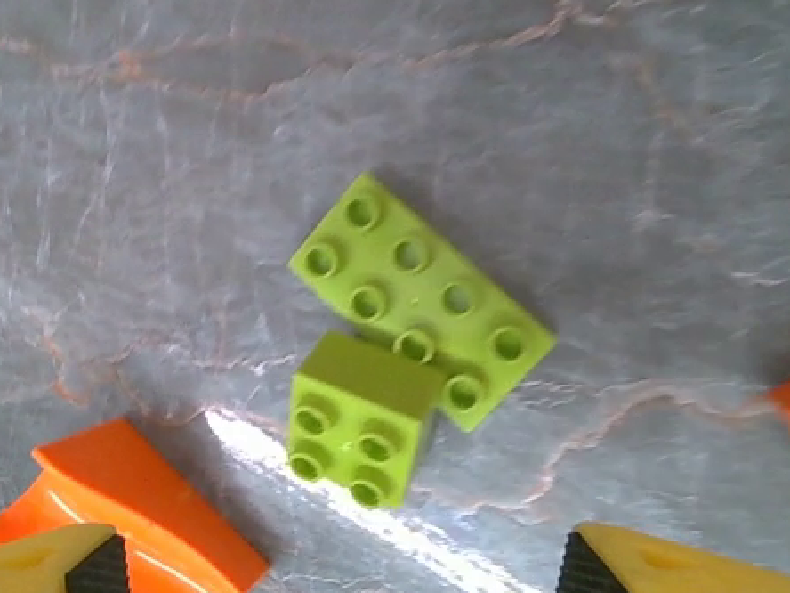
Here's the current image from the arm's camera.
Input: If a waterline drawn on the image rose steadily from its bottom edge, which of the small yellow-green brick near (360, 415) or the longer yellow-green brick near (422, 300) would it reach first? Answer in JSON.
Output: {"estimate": "the small yellow-green brick"}
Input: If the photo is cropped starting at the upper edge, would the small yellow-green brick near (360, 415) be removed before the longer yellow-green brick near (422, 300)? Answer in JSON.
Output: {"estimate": "no"}
